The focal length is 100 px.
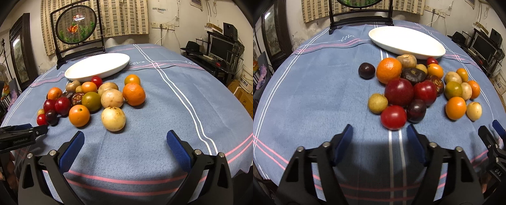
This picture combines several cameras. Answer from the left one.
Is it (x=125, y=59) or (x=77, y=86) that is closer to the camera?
(x=77, y=86)

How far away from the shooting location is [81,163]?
0.329 feet

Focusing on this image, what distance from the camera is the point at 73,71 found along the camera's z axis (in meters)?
0.35

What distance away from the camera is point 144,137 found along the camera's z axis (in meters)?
0.13

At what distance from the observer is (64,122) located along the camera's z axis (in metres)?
0.17

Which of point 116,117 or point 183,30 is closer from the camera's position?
point 116,117

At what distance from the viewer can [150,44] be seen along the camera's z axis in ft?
2.15

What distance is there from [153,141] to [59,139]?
0.15 metres

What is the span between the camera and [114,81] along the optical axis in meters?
0.27

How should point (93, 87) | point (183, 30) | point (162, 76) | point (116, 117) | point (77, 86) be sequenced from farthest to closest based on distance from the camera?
point (183, 30)
point (162, 76)
point (77, 86)
point (93, 87)
point (116, 117)

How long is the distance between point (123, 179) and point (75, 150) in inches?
2.38

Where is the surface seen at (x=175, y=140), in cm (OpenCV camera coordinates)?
(4.9, 3.8, 8.3)

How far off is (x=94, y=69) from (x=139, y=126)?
0.30 metres

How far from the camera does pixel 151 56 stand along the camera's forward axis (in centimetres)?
41.1

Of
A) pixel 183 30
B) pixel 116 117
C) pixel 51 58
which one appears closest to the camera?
pixel 116 117

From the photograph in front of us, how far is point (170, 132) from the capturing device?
0.10 m

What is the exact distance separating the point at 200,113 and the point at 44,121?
0.32 meters

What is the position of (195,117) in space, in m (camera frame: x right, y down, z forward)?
(0.124, 0.027, 0.145)

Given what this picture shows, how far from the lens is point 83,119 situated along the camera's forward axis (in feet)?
0.48

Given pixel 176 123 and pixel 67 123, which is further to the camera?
pixel 67 123

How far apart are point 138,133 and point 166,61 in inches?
13.02

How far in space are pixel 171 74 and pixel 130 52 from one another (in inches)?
12.43

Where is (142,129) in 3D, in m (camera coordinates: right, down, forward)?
(0.024, 0.041, 0.145)
